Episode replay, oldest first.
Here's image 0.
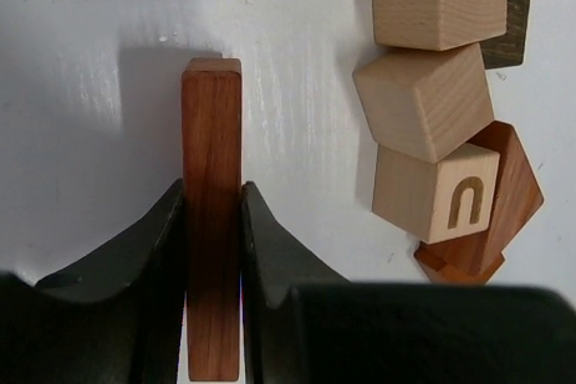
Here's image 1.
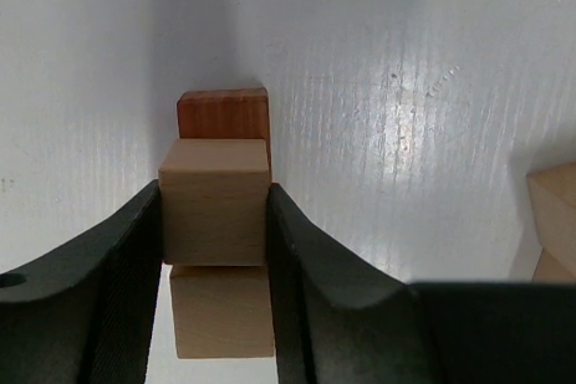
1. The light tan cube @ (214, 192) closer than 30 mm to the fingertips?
yes
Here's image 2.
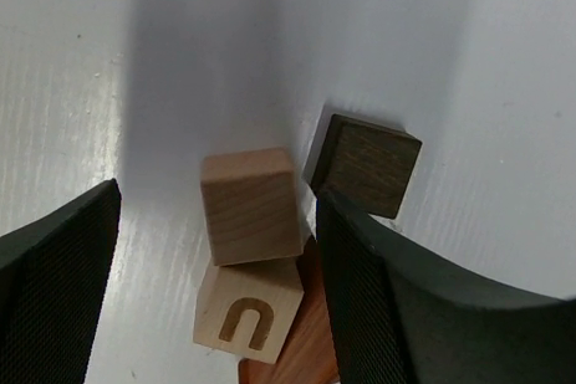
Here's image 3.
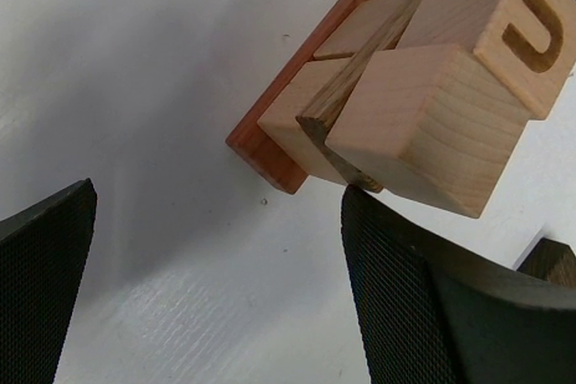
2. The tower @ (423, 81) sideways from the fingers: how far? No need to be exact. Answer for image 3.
Estimate: 48 mm right.
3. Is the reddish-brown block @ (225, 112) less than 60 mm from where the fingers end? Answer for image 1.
yes
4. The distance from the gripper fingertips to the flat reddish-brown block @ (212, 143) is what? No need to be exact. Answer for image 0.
Close to 32 mm.
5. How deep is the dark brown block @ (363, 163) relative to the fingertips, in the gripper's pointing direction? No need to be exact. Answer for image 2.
17 mm.
